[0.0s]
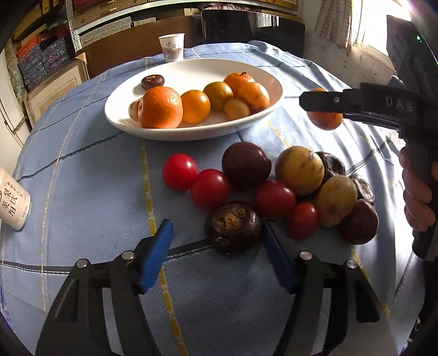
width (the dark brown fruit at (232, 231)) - 38 millimeters.
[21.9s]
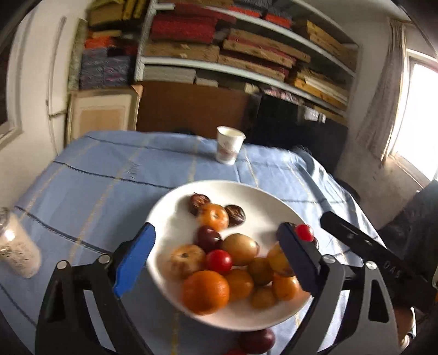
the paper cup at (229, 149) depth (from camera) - 429 millimeters.
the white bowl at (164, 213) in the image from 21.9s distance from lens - 235 millimeters.
